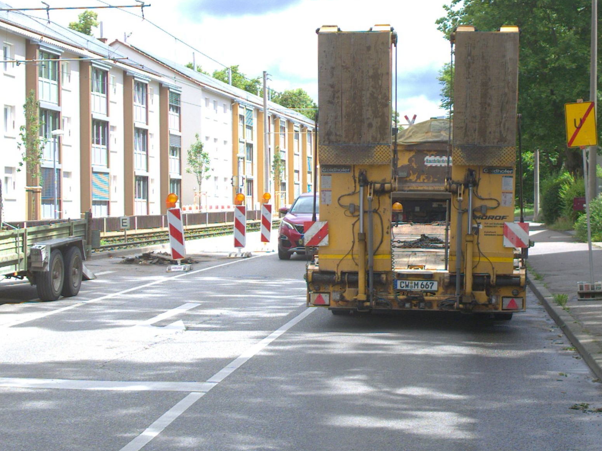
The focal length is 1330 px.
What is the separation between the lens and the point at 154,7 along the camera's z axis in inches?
1647

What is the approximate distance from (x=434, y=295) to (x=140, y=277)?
1079cm

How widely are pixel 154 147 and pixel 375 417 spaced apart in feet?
216

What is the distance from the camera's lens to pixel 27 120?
57.5 meters

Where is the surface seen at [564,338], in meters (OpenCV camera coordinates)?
(2.93, 1.25, 14.87)

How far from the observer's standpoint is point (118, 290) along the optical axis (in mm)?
21497

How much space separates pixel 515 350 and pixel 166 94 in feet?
216

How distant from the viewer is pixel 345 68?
580 inches

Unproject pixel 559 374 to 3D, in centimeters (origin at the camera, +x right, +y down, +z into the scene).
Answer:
(233, 134, 1203)

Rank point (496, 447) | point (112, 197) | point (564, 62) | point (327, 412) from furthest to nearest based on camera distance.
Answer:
point (112, 197) > point (564, 62) > point (327, 412) > point (496, 447)

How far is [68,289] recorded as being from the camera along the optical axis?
19.3m

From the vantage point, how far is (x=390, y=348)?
45.3ft

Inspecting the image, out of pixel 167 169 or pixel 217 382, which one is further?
pixel 167 169

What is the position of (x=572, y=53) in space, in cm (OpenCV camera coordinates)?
(1069, -675, 5261)

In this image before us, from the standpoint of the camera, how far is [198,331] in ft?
50.4

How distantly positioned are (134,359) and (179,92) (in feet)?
221

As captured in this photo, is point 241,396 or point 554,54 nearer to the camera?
point 241,396

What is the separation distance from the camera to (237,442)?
8501 millimetres

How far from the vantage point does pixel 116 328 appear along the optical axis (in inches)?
614

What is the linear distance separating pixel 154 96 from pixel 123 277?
168 ft

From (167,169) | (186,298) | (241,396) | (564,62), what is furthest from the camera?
(167,169)

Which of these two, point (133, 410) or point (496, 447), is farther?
point (133, 410)

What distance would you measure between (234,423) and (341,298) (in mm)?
6099
